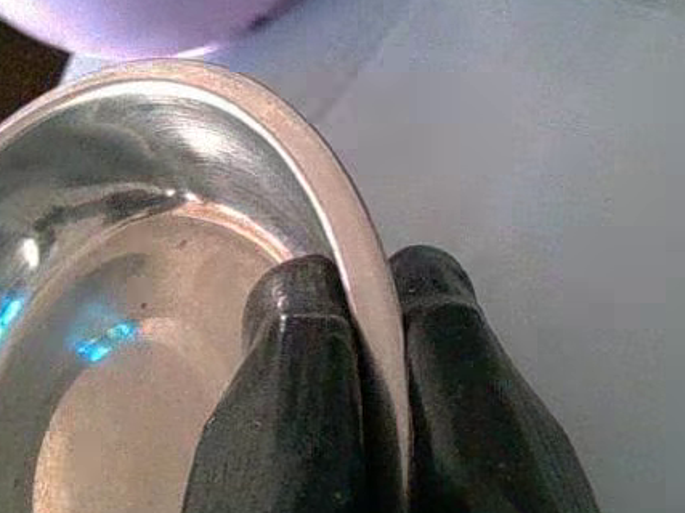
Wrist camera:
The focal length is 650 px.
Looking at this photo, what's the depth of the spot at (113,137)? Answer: approximately 134 millimeters
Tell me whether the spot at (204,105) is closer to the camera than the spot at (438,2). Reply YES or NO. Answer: YES
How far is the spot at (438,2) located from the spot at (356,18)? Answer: approximately 23 millimeters
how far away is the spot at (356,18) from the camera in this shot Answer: approximately 172 millimeters
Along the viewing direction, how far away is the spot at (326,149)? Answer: approximately 90 millimeters
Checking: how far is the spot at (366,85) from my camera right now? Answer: approximately 154 millimeters
